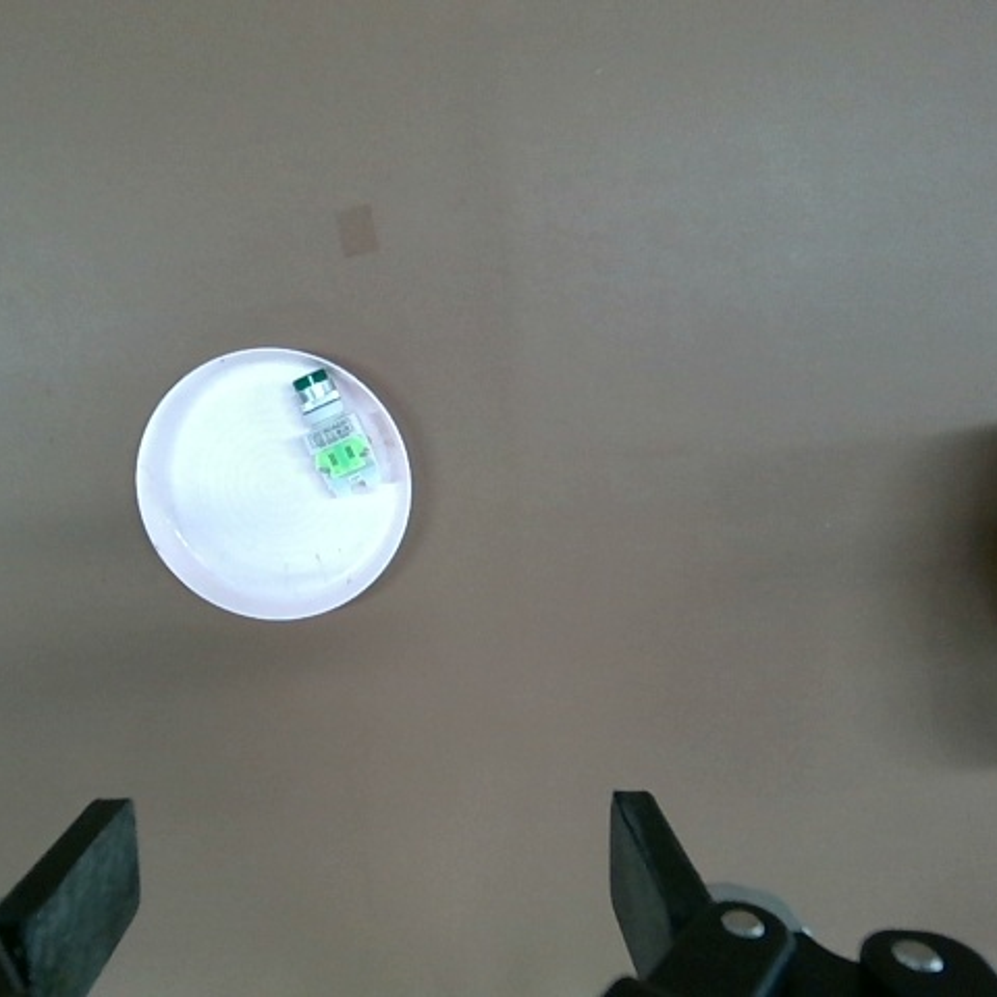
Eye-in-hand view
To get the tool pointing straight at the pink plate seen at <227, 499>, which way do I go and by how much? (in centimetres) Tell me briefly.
About 13.1 cm to the left and 3.3 cm up.
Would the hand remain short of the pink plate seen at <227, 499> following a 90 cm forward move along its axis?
no
